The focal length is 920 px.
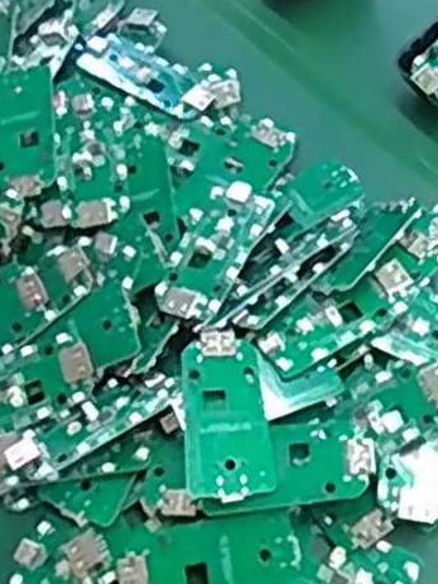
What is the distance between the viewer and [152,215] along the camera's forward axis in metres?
0.39

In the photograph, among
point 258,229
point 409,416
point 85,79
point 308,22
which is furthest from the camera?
point 308,22

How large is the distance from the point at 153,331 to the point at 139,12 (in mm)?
179

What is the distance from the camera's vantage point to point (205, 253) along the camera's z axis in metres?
0.38

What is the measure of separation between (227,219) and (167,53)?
11.2cm

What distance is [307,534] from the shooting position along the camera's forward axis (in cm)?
34.1

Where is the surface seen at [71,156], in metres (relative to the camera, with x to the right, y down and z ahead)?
(-0.064, -0.059, 0.403)

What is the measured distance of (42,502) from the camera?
1.174 feet

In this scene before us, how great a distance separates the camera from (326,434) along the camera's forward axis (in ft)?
1.12

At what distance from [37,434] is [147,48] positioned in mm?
192

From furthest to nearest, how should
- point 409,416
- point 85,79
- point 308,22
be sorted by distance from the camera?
point 308,22, point 85,79, point 409,416

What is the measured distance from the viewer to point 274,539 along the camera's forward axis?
335mm

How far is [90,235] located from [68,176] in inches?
1.20

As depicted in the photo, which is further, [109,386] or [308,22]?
[308,22]

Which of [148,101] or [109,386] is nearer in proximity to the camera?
[109,386]

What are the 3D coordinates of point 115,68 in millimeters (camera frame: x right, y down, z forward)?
(-48, -104, 428)

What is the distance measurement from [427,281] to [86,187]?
5.93 inches

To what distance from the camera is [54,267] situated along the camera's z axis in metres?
0.39

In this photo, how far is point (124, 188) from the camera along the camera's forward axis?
397 millimetres

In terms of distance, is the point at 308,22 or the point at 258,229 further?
the point at 308,22

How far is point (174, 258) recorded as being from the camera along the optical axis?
0.38 metres

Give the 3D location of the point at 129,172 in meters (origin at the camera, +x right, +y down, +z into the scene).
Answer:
(-0.039, -0.052, 0.399)

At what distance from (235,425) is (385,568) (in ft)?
0.24
